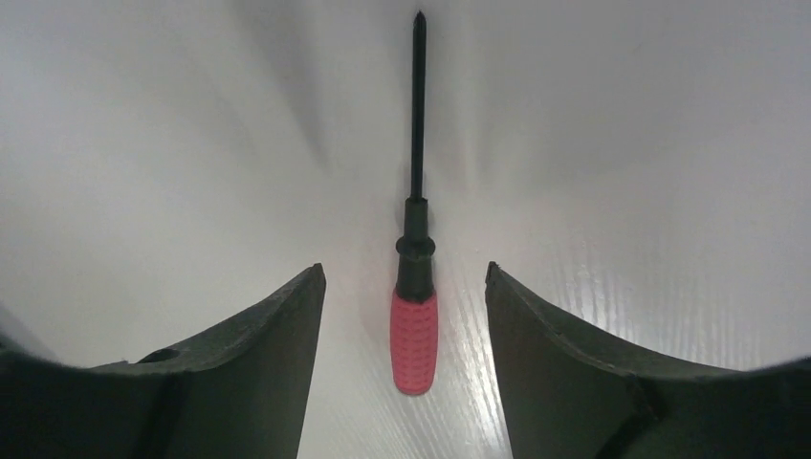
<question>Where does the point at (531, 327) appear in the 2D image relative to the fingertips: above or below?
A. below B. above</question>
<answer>A</answer>
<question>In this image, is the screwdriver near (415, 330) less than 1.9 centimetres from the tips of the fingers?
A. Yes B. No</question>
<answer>B</answer>
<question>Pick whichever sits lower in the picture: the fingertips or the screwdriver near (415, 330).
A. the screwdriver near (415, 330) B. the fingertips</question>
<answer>A</answer>
